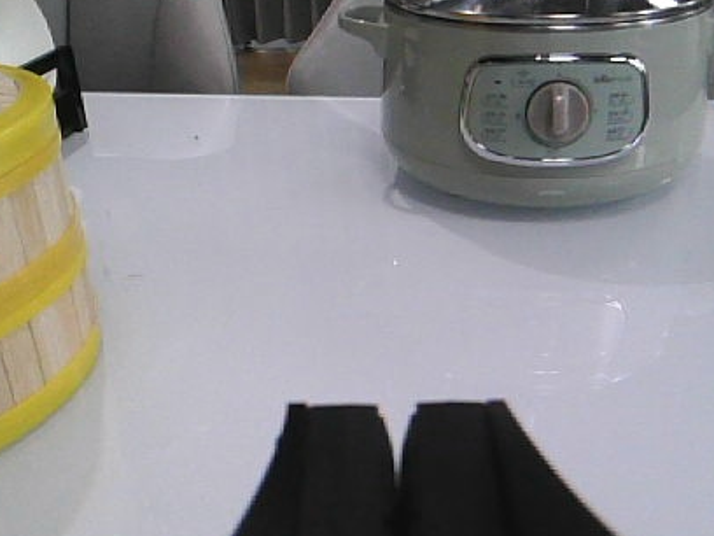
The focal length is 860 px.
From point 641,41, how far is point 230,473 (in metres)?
0.363

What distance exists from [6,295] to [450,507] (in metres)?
0.339

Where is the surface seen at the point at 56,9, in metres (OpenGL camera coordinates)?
(-0.357, 0.308, -1.036)

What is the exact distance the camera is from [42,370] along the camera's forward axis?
416 millimetres

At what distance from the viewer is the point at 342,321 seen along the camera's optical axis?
49.1cm

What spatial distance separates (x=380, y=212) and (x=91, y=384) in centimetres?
24.9

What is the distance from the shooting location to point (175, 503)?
1.212 feet

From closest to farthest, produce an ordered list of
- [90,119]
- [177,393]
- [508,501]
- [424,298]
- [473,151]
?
1. [508,501]
2. [177,393]
3. [424,298]
4. [473,151]
5. [90,119]

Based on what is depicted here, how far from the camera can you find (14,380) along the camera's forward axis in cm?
40.3

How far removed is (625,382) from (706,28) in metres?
0.281

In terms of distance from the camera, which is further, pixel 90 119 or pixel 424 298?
pixel 90 119

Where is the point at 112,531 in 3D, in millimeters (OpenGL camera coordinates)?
(-98, -106, -358)

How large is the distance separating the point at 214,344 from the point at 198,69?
0.523 metres

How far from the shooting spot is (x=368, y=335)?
476 millimetres

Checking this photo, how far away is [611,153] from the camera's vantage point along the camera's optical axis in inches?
21.73

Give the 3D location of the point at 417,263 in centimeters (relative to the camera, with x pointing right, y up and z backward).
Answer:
(3.9, 0.3, -54.9)

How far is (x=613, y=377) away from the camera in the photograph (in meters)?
0.428

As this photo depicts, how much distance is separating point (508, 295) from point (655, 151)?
0.158 metres

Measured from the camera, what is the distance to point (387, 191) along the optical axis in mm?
654

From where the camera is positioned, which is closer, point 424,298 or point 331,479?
point 331,479

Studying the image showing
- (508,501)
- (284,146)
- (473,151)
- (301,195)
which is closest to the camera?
(508,501)

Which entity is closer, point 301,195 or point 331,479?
point 331,479

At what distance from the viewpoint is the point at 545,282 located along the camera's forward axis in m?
0.519
